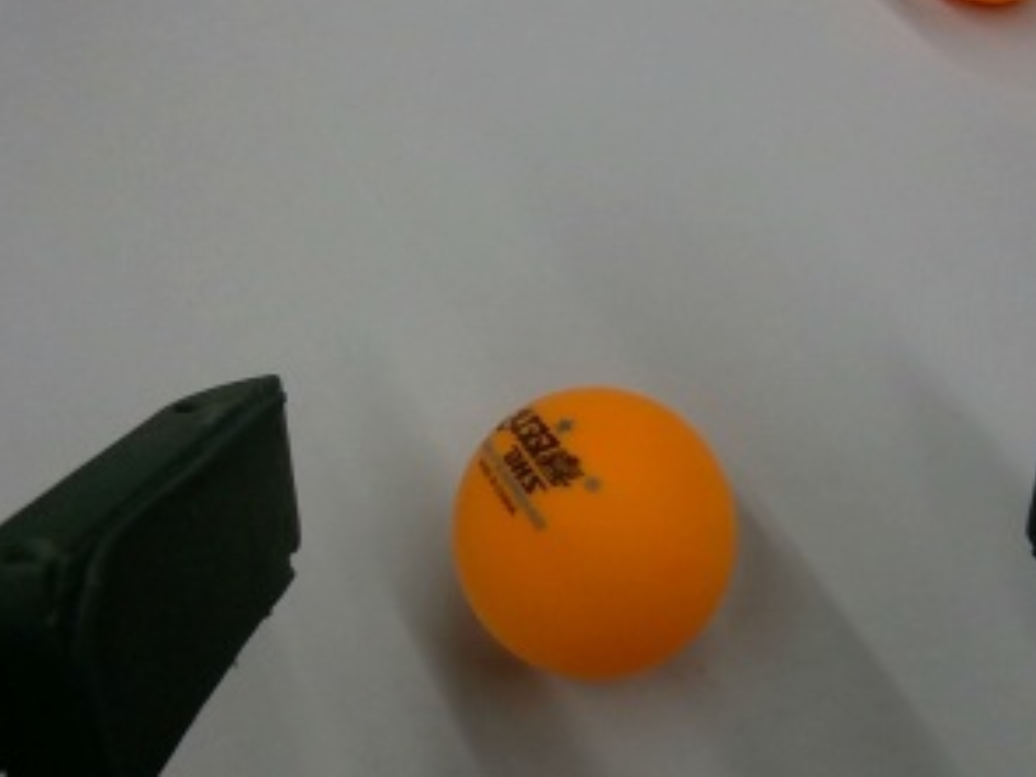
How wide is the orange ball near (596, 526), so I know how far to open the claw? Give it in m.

Probably around 0.036 m.

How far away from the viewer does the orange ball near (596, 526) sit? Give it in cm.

8.9 cm, roughly.

